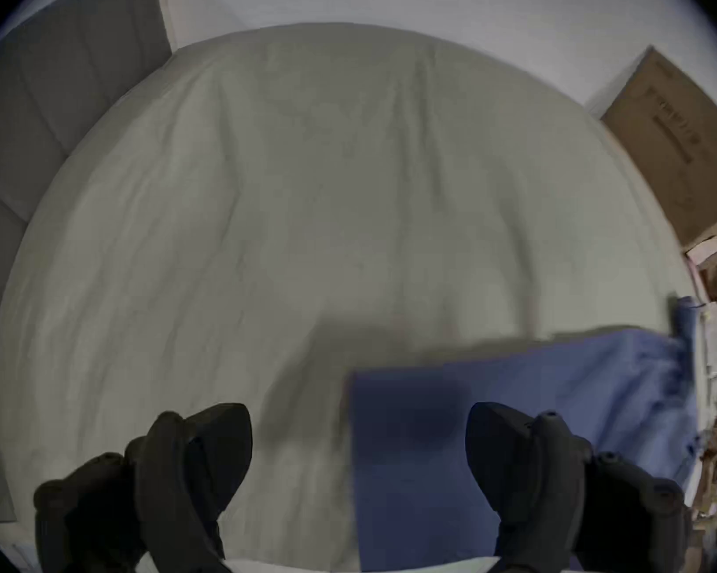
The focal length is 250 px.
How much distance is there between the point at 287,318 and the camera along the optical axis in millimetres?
126

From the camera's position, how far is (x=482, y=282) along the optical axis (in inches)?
5.68

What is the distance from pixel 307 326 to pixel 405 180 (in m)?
0.124

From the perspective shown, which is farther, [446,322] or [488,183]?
[488,183]

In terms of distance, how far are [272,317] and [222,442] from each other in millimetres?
71

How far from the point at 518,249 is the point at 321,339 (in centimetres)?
15.1

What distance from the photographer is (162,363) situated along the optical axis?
0.109 metres

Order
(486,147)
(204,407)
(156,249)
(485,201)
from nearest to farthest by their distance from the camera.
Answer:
(204,407) < (156,249) < (485,201) < (486,147)

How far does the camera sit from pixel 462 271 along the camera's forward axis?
0.478 feet

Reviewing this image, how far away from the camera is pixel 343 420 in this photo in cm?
10.8

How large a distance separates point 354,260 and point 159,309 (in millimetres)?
124

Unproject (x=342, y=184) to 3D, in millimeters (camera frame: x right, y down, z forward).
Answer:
(-11, -71, 164)

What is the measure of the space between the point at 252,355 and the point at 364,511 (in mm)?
98

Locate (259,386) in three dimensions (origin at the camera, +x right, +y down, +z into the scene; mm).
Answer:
(-49, 49, 111)

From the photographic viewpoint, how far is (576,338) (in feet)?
0.444

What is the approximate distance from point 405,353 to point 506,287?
0.083m

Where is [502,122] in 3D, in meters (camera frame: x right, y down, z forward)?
(0.181, -0.211, 0.239)

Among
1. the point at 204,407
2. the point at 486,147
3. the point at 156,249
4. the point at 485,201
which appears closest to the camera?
the point at 204,407

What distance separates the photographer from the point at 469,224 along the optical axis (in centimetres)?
16.1

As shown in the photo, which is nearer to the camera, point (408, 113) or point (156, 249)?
point (156, 249)

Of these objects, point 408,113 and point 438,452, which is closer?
point 438,452

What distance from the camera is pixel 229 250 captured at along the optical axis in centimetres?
13.9

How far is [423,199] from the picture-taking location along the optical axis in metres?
0.166
